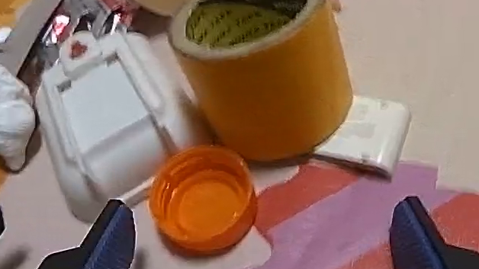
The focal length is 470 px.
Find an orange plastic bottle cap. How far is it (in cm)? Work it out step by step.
Pixel: (204, 199)
Opposite edges: (152, 216), (253, 186)
Size in pixels = √((253 − 152)² + (216 − 186)²) = 105 px
Actual size ≈ 3.1 cm
Depth = focal length × actual size / size in pixels = 470 × 3.1 / 105 = 13.9 cm
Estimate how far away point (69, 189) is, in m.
0.135
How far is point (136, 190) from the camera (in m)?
0.140
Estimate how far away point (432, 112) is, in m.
0.147
